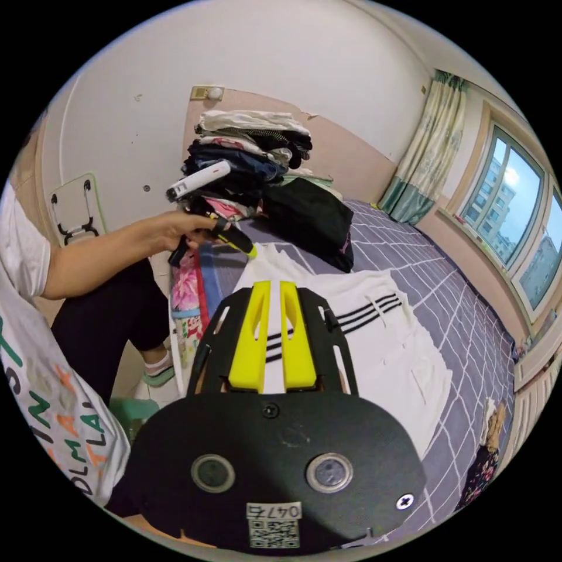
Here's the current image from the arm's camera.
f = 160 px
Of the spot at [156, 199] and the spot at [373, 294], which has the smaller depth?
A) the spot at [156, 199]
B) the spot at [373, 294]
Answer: B)
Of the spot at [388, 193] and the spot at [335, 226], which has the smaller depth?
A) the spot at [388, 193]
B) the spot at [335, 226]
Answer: B)
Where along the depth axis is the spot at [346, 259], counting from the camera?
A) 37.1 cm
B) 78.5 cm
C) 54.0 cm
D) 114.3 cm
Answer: C)
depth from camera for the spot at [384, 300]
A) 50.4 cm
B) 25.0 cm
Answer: A)
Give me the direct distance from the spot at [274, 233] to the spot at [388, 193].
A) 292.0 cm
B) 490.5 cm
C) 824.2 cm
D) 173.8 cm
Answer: D)
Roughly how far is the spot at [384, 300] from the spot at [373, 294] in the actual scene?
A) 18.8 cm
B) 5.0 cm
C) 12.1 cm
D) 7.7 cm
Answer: B)
